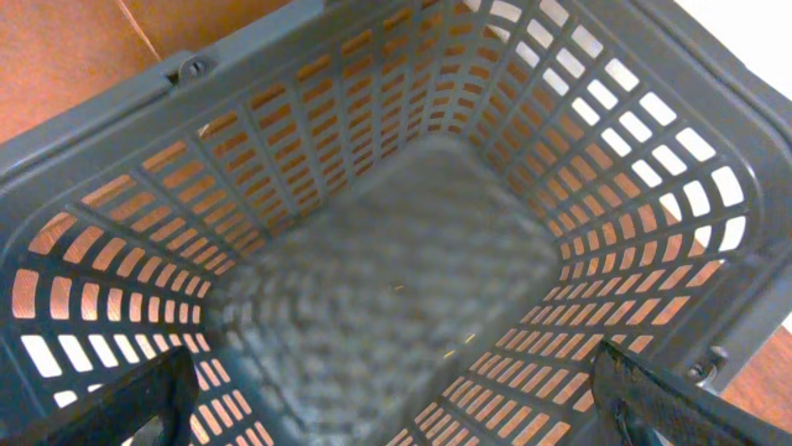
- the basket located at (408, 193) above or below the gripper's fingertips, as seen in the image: above
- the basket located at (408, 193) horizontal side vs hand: right
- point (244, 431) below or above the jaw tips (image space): below
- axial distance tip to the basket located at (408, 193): 14.5 inches
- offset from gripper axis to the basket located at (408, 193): 0.5 inches to the right, 4.1 inches down
